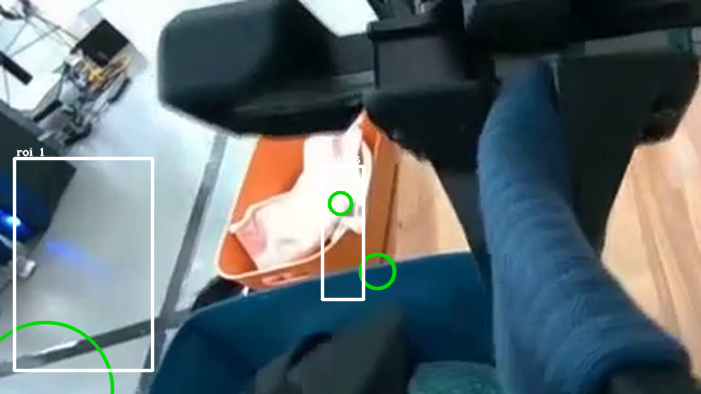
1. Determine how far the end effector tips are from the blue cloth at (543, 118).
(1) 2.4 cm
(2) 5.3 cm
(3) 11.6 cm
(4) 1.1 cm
2
